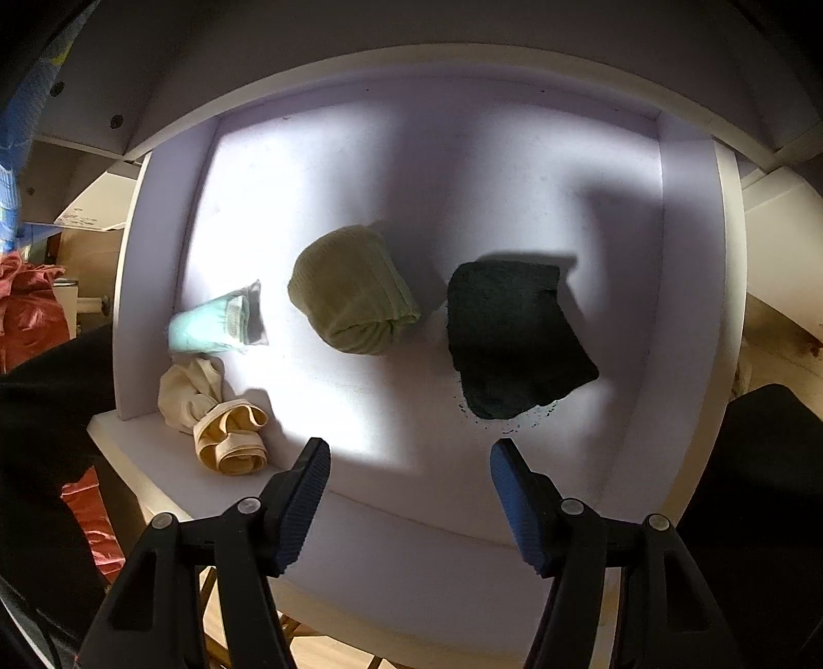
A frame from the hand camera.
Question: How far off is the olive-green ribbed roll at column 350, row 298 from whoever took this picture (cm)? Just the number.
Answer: 15.1

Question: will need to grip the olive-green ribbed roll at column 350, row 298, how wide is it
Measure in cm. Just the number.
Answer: 5.3

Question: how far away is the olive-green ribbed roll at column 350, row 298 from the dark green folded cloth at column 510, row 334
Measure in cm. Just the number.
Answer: 7.8

